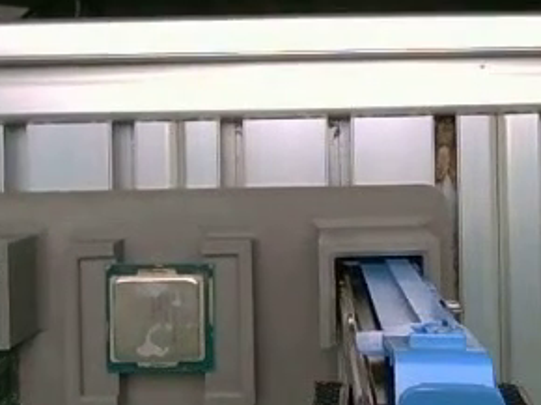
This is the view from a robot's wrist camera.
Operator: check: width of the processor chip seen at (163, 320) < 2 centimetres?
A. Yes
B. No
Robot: B
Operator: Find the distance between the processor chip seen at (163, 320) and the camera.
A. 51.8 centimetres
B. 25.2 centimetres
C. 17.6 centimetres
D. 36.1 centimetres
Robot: B
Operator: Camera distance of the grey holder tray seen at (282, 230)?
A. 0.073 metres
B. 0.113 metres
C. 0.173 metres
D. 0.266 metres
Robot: D
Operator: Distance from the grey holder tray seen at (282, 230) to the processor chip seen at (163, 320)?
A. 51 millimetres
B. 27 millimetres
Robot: A
